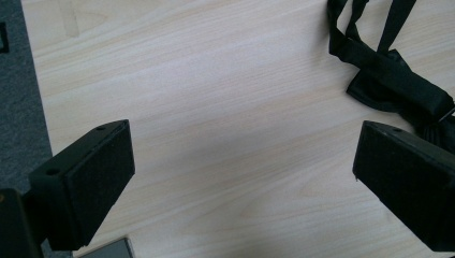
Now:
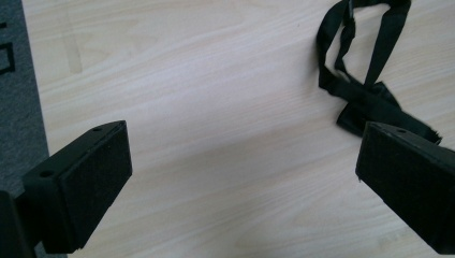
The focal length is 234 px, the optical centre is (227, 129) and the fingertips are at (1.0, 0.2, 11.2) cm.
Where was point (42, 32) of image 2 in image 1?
out of view
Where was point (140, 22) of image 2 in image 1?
out of view
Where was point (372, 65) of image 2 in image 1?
[385, 33]
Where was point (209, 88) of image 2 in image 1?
[214, 54]
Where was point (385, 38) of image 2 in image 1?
[400, 5]
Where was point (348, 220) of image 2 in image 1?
[356, 192]
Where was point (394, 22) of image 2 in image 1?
out of view
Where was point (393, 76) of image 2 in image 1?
[406, 45]
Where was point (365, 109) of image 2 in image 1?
[378, 75]
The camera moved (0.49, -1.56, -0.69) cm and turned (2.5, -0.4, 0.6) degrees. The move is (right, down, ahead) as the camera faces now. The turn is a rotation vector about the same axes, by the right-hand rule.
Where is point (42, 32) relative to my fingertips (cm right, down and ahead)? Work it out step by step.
In image 1: out of view, so can't triangulate
Depth by eye ≈ 18.9 cm
Right of the camera ≈ -15.2 cm
Down from the camera ≈ -7.9 cm
From the fingertips = (right, down, depth) − fingertips = (-15.2, -7.9, 18.9) − (1.0, 0.2, 11.2) = (-16.2, -8.1, 7.7) cm
Between the fingers? no
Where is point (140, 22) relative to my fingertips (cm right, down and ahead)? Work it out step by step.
In image 1: out of view, so can't triangulate
Depth by eye ≈ 19.2 cm
Right of the camera ≈ -7.3 cm
Down from the camera ≈ -8.9 cm
From the fingertips = (right, down, depth) − fingertips = (-7.3, -8.9, 19.2) − (1.0, 0.2, 11.2) = (-8.3, -9.1, 8.0) cm
Between the fingers? no
